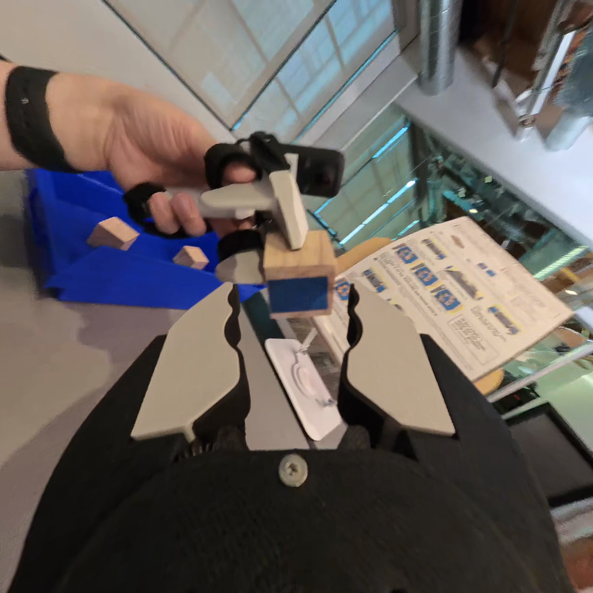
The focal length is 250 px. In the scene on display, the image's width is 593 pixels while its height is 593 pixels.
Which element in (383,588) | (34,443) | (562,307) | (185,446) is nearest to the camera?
(383,588)

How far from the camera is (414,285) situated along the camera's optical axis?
1.560 ft

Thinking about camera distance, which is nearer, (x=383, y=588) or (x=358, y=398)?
(x=383, y=588)

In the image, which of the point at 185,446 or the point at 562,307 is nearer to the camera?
the point at 185,446

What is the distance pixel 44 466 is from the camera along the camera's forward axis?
0.627 ft

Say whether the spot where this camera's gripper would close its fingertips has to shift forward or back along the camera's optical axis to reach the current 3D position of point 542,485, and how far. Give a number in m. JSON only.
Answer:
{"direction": "forward", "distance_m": 0.527}

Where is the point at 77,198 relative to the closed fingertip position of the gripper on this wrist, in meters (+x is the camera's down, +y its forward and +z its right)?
(-0.141, 0.227, -0.327)

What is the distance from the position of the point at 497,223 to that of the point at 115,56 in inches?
188.94

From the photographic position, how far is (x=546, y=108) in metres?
2.247

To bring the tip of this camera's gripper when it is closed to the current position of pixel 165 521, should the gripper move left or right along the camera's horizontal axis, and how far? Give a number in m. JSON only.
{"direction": "left", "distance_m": 0.022}

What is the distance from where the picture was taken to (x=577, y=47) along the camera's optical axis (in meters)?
1.535

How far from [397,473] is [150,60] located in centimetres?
300.9

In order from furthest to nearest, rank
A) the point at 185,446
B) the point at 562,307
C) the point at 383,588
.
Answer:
the point at 562,307, the point at 185,446, the point at 383,588

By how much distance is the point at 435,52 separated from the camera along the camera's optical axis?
2.372 m

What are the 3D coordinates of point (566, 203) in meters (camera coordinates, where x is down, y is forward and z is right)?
(-0.776, 2.086, 2.267)

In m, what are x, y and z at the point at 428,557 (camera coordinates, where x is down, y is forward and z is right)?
(0.042, 0.040, 0.021)

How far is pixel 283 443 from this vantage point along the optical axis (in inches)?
15.67

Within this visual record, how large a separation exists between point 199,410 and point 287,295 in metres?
0.086

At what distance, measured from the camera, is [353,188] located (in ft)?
14.901

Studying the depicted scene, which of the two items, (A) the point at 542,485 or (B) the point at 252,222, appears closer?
(B) the point at 252,222

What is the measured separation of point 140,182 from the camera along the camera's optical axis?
0.651ft

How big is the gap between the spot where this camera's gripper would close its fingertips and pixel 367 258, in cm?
40.6

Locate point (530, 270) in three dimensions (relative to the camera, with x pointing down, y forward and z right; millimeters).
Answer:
(-409, 3900, 3672)

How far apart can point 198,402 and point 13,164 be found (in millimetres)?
257

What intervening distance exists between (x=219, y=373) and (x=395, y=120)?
4.017 meters

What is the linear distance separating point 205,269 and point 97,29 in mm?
2504

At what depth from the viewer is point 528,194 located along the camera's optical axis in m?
2.224
